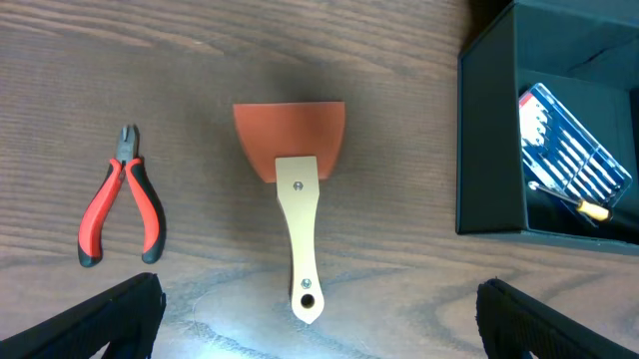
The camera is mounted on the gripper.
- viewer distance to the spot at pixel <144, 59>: 279 millimetres.
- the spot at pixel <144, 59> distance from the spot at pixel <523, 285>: 389 millimetres.
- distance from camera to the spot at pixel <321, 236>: 270 millimetres.
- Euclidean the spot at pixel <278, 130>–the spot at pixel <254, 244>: 97 millimetres.
